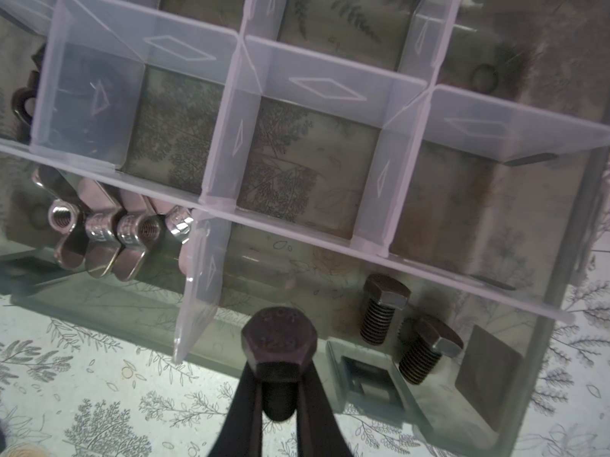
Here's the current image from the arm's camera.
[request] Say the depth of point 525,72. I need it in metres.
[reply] 0.154 m
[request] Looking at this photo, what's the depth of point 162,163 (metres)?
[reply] 0.150 m
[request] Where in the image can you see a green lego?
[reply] no green lego in view
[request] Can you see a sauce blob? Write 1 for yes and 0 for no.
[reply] 0
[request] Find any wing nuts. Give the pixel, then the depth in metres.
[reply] 97,237, 0.134 m
